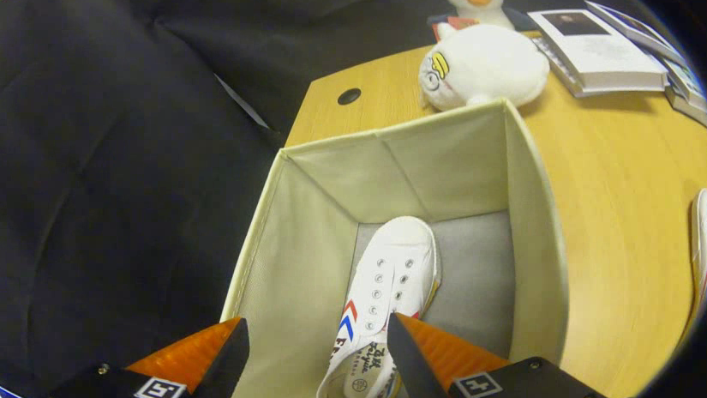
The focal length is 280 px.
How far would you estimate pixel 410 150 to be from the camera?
21.5 cm

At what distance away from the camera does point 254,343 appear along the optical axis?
183 mm

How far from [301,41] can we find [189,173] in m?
0.534

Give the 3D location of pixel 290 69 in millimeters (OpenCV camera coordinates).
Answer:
(-177, -448, 749)

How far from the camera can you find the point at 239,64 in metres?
0.735

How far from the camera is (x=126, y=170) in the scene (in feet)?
1.735

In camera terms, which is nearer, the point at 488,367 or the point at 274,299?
the point at 488,367

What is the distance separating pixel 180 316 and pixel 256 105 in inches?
33.11

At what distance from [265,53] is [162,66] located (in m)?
0.309

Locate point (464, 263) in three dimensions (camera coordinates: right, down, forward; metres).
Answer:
(0.121, 0.077, 0.277)

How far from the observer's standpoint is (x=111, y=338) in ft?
1.372

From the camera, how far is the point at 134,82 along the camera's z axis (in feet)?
1.691

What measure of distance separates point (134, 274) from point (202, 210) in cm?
30.0

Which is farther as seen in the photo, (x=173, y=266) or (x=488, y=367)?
(x=173, y=266)

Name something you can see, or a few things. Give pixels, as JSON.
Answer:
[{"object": "table", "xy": [616, 193]}]

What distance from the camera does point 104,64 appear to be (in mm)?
417

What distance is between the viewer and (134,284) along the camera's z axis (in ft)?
1.726

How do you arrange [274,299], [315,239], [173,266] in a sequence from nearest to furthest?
[274,299], [315,239], [173,266]
